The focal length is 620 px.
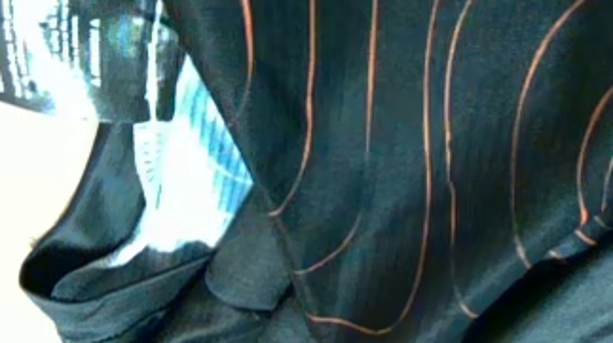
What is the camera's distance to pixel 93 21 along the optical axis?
0.12 meters

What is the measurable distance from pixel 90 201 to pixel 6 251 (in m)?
0.03

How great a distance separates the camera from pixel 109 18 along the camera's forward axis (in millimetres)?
117

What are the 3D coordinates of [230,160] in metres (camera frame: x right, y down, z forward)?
(-0.016, -0.002, 0.143)

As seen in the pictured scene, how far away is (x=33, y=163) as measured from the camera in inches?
6.06

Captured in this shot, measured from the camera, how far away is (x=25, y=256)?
0.573 ft

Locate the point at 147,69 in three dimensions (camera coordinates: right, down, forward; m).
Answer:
(-0.029, -0.019, 0.125)

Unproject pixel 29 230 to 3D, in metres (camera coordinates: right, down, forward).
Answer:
(-0.068, 0.015, 0.169)

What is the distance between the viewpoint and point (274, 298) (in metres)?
0.16

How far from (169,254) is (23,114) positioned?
46mm

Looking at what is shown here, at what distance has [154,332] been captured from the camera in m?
0.17

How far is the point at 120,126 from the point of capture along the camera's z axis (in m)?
0.14

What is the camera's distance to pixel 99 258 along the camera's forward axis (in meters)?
0.17

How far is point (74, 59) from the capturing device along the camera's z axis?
121mm

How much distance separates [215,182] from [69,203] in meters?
0.04
